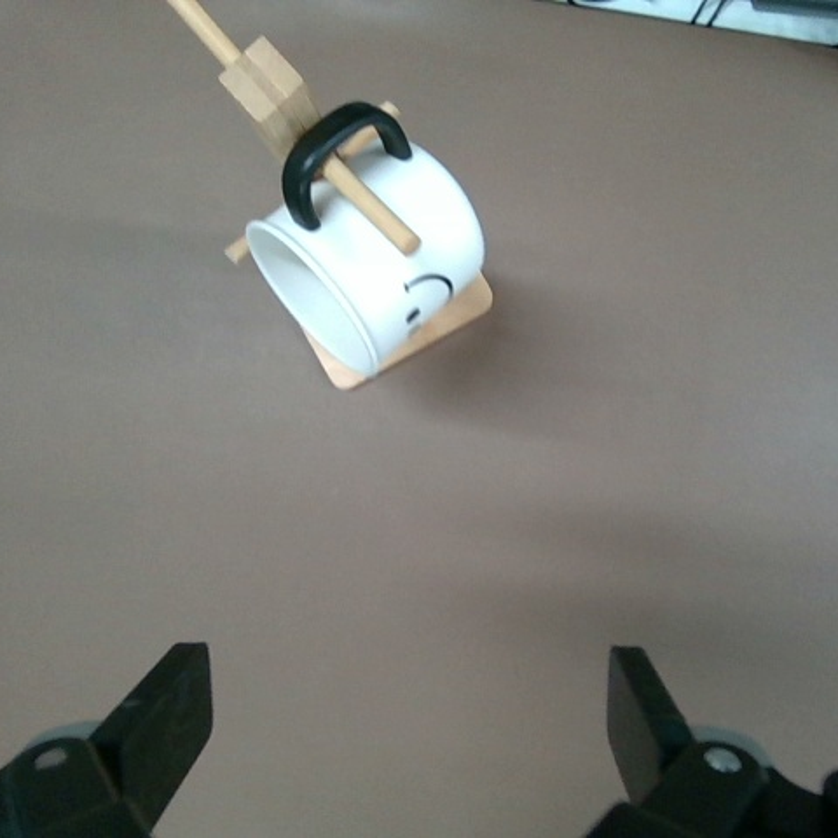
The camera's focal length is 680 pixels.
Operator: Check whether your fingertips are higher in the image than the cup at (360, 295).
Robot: no
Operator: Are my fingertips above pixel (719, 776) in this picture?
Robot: yes
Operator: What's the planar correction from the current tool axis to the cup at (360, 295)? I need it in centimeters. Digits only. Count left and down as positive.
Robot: 3.1, -10.8
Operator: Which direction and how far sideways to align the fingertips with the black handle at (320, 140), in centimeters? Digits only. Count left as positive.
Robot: 4.4
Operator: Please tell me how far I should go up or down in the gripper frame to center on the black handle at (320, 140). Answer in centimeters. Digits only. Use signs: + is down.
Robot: -16.9
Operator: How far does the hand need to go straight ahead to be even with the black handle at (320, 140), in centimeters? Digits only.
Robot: 12.8
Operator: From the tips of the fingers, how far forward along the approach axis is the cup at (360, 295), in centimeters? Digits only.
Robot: 15.0
